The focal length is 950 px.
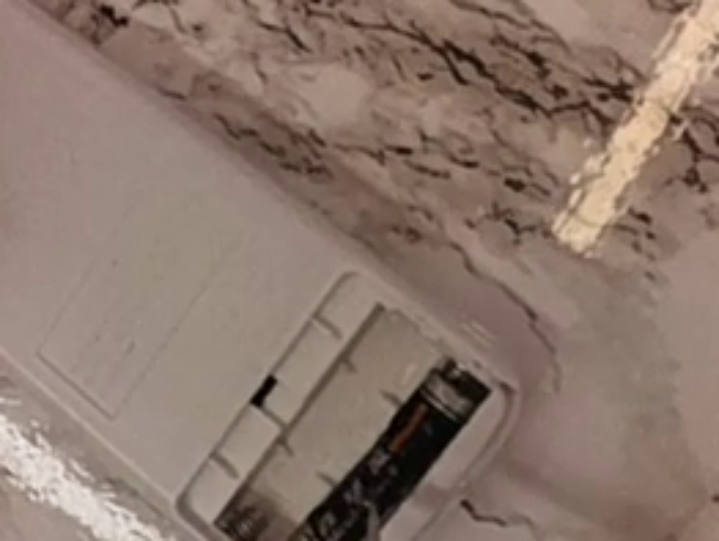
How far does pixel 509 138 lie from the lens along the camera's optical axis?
0.156 meters

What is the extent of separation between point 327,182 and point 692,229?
2.42 inches

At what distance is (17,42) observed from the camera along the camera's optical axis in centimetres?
16.1

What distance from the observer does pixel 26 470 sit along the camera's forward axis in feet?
0.558

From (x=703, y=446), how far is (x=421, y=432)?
0.048m

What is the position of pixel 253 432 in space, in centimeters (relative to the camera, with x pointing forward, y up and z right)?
(14.5, -2.5, -1.6)

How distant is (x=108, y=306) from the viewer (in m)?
0.149

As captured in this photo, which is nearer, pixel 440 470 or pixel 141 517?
pixel 440 470

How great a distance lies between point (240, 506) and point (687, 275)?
8.2 centimetres

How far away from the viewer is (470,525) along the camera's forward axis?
154 mm

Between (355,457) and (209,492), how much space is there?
2.4 centimetres

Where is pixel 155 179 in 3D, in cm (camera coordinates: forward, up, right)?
(15.1, 1.5, -3.3)

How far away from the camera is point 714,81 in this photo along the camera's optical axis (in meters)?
0.150

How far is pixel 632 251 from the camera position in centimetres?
15.1

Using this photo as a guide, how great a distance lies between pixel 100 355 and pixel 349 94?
60 millimetres

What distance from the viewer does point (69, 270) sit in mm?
151

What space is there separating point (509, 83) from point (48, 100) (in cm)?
7.9

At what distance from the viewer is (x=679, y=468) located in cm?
14.8

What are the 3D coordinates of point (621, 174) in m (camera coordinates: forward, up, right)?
(0.152, 0.016, 0.043)

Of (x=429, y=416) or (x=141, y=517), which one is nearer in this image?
(x=429, y=416)
